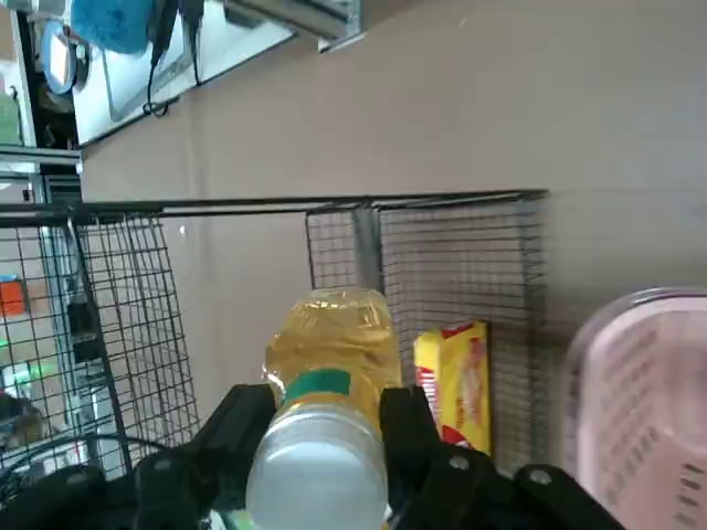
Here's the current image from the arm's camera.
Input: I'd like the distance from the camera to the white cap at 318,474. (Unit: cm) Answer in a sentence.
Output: Along the camera's viewing axis, the white cap at 318,474 is 10.6 centimeters out.
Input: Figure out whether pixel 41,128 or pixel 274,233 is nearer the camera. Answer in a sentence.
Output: Out of pixel 274,233 and pixel 41,128, closest to the camera is pixel 274,233.
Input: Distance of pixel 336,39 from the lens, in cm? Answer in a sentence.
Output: Pixel 336,39 sits 58.6 centimeters from the camera.
